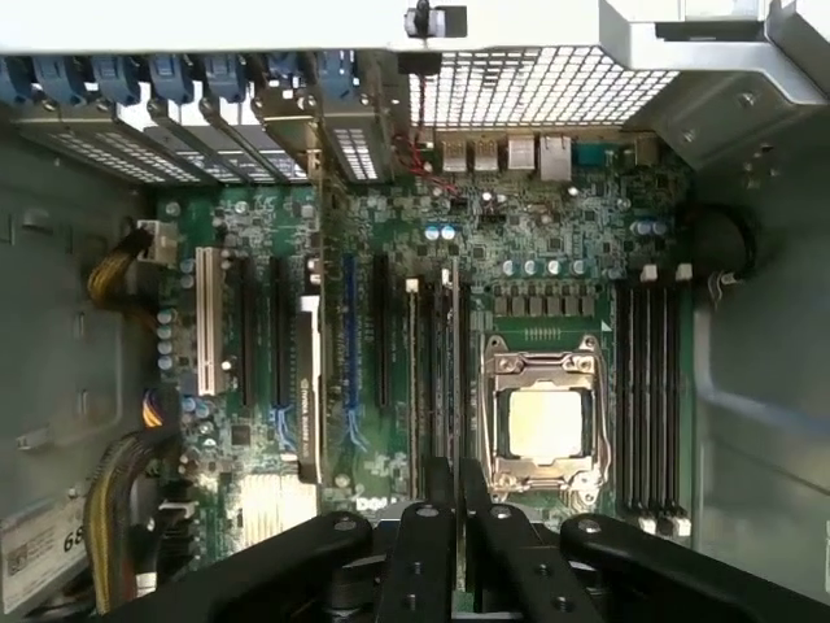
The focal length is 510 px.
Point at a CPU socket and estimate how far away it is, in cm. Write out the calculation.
Pixel: (542, 403)
Edges: (545, 352), (545, 489)
Size in pixels = 489 - 352 = 137 px
Physical size ≈ 8.3 cm
Depth = focal length × physical size / size in pixels = 510 × 8.3 / 137 = 30.9 cm
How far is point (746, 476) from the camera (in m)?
0.259
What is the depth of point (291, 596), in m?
0.087
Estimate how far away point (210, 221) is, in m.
0.306
